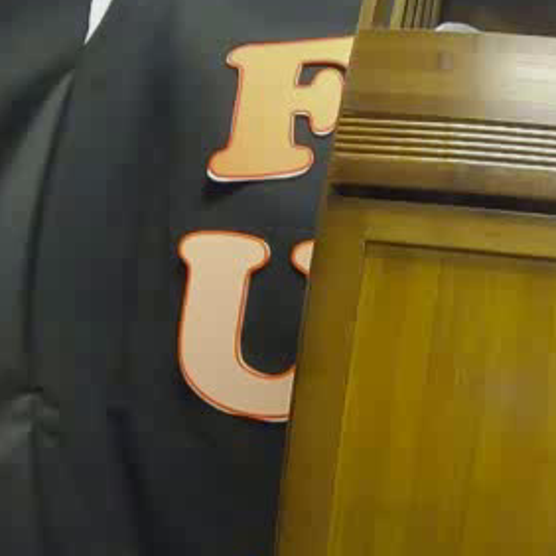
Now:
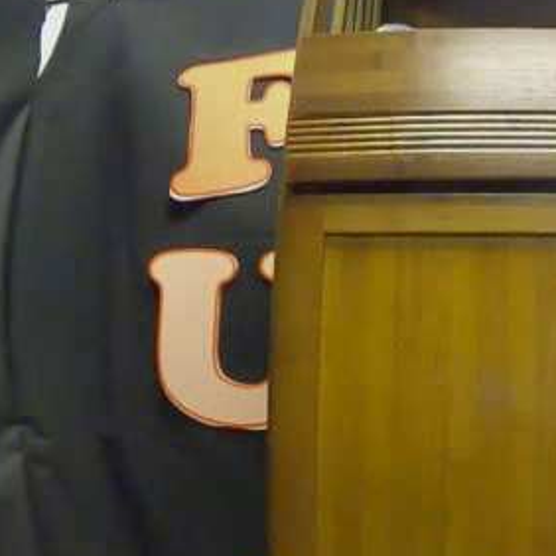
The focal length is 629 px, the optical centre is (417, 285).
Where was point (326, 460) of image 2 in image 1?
[344, 471]
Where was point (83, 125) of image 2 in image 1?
[126, 95]
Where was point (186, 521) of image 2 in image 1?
[190, 502]
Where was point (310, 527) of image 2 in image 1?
[320, 535]
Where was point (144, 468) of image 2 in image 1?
[153, 446]
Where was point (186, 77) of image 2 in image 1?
[234, 56]
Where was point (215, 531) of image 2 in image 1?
[219, 514]
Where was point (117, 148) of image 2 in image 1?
[157, 122]
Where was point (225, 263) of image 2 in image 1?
[257, 249]
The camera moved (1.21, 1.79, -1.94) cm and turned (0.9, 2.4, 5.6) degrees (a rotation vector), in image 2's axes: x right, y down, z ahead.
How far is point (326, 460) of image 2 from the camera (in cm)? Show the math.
Match in image 1: (344, 471)
Lens distortion: too large to triangulate
Depth: about 41.9 cm
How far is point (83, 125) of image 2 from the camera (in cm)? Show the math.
Match in image 1: (126, 95)
Lens distortion: too large to triangulate
Depth: about 103.2 cm
